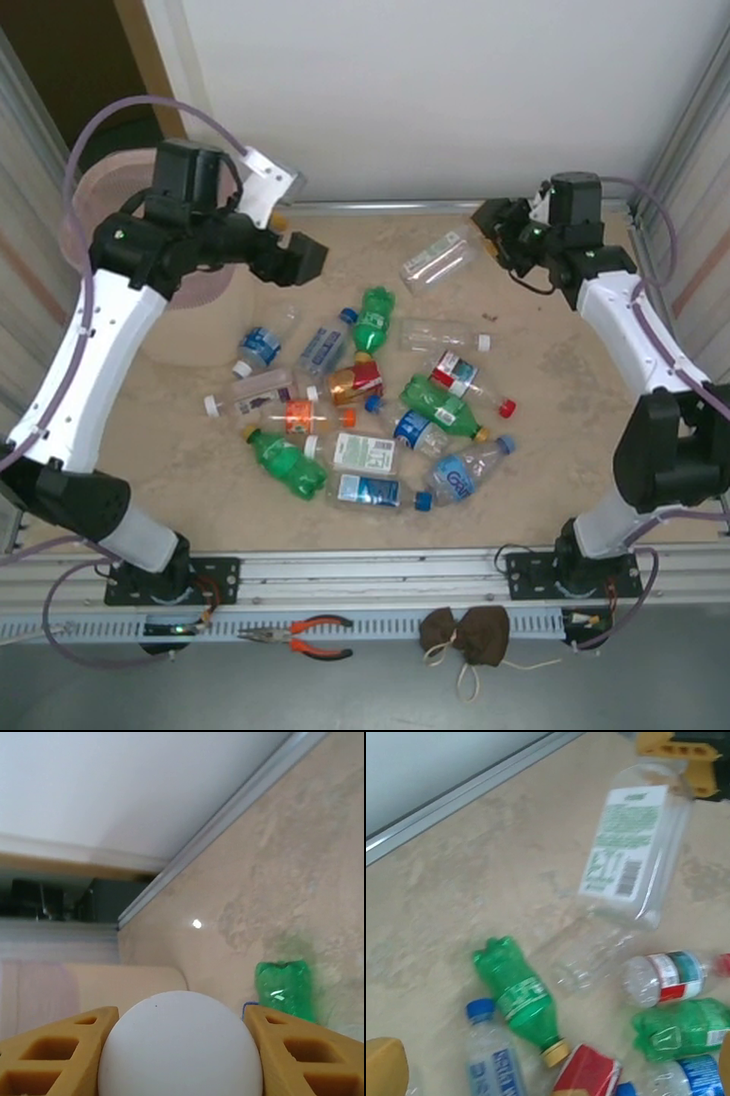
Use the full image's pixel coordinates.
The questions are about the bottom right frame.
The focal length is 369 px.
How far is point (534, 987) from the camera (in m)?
0.413
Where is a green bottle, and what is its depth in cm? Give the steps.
Position in the image: (514, 993)
Edge pixels: (487, 940), (551, 1046)
Size in the image = sqrt((551 - 487)^2 + (1046 - 940)^2) = 124 px
True size ≈ 14.2 cm
Distance from the camera = focal length * true size / size in the image = 369 * 14.2 / 124 = 42.3 cm
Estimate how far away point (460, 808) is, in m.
0.615
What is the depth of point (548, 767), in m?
0.688
